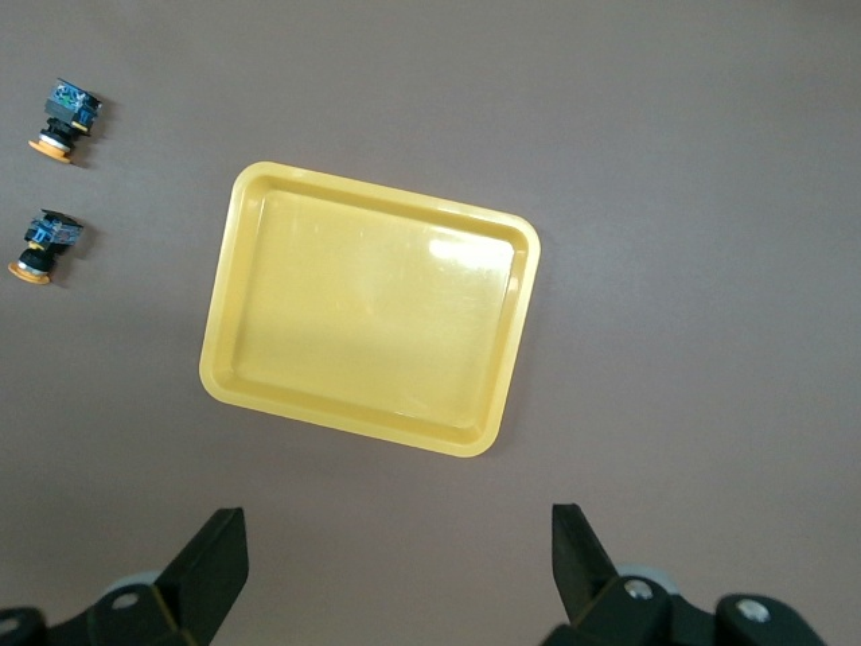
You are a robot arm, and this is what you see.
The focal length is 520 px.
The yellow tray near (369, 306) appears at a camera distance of 58 centimetres.
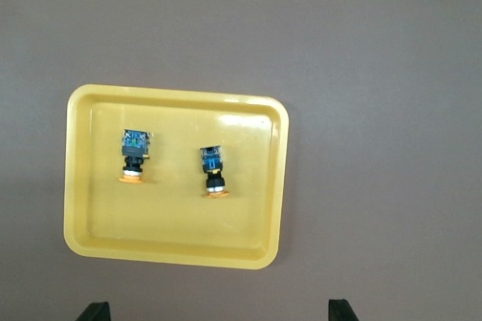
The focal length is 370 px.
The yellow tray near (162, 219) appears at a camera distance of 59 centimetres.
